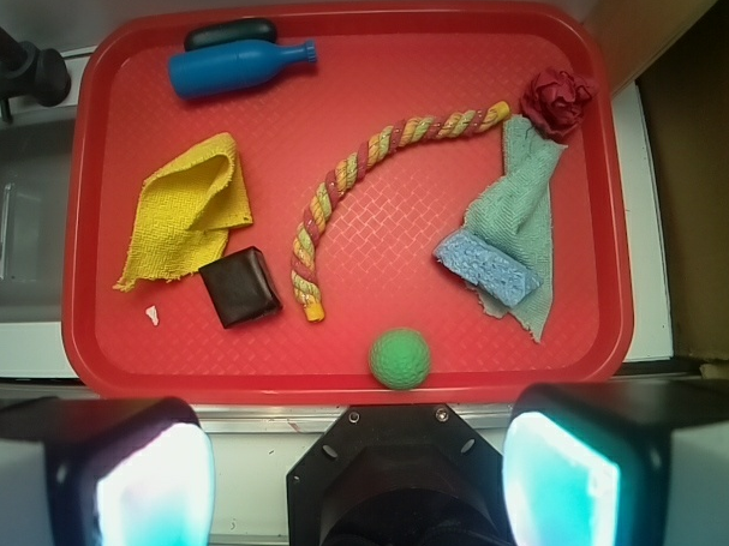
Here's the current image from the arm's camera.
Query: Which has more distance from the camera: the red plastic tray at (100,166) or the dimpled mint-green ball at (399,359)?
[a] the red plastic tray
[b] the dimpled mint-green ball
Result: a
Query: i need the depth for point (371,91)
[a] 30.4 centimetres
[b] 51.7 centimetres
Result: a
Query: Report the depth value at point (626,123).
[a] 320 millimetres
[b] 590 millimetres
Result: a
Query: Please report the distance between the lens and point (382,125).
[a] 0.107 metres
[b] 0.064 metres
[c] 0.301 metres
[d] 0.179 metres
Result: c
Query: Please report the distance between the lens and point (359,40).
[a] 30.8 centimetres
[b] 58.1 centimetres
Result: a
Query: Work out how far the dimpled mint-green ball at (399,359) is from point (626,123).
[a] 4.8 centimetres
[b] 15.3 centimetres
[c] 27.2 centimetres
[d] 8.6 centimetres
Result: c
